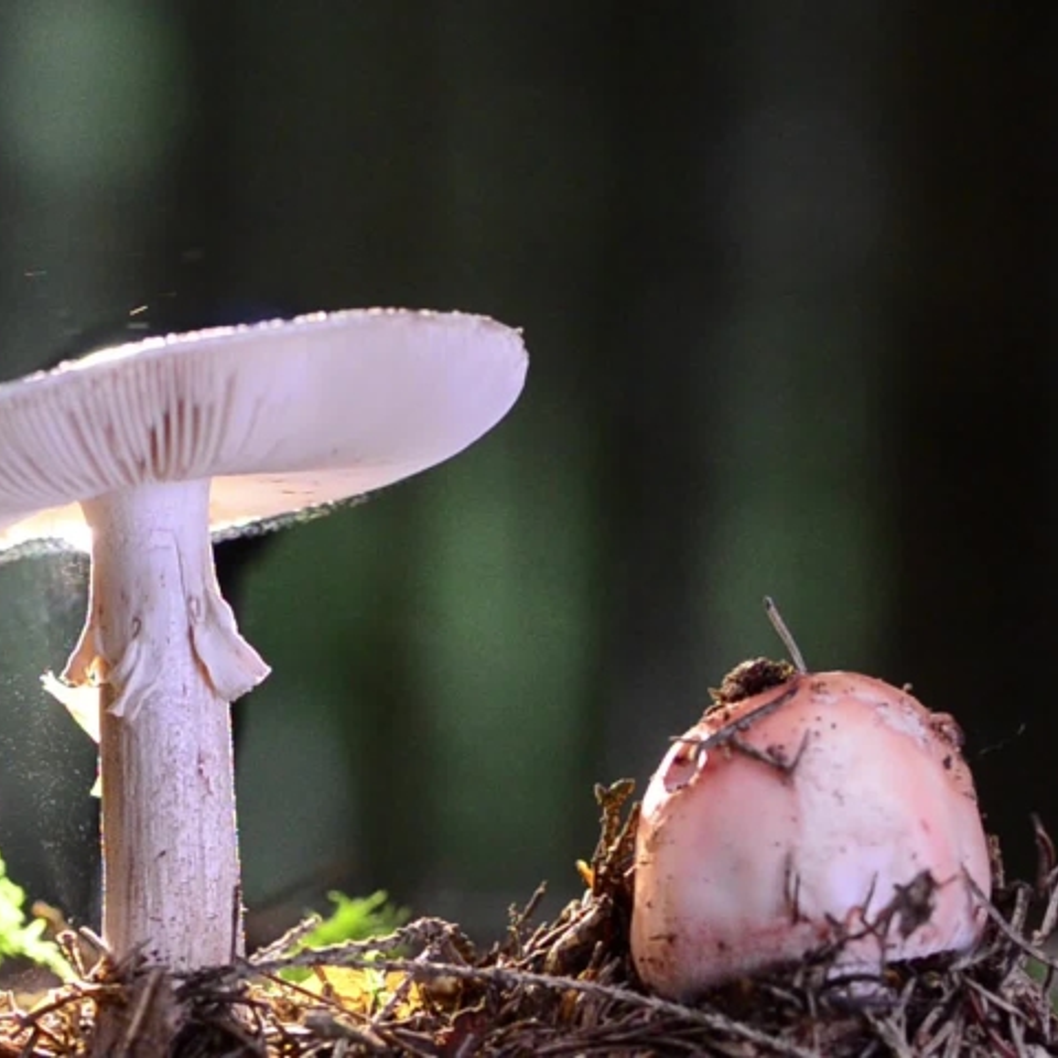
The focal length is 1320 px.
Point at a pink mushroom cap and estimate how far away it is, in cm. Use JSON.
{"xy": [807, 834], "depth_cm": 15.8}
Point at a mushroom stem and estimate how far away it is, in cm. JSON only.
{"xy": [166, 724], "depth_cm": 19.7}
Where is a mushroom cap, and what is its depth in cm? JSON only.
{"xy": [162, 428], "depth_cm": 17.3}
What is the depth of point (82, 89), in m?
0.264
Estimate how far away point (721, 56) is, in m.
0.271
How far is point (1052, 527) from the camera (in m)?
0.259
